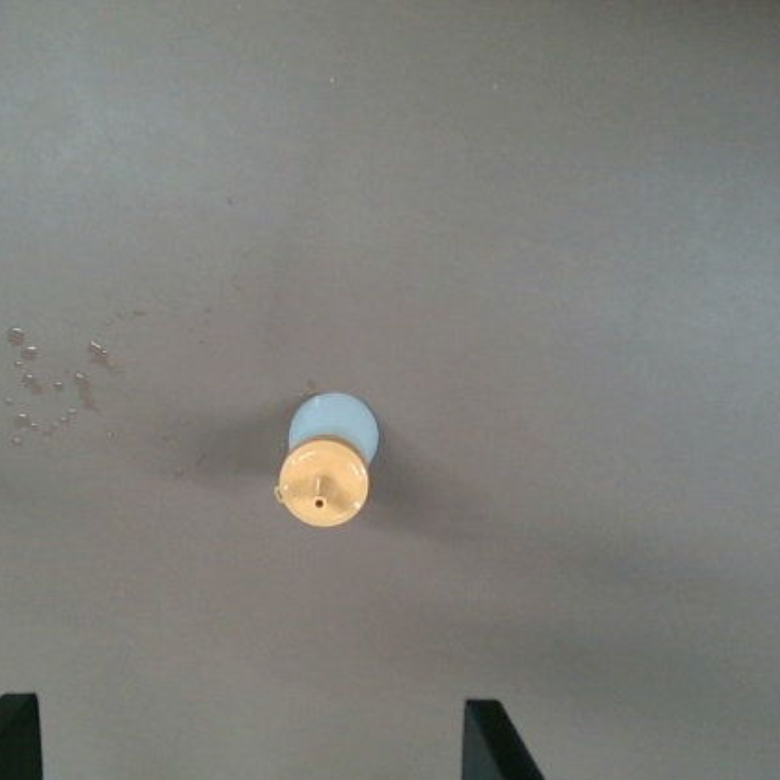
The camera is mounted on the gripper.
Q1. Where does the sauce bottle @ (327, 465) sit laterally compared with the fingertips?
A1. 2.6 centimetres to the right

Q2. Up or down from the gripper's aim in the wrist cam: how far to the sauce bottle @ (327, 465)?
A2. 2.1 centimetres up

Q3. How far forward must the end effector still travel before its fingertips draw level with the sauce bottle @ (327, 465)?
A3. 26.4 centimetres

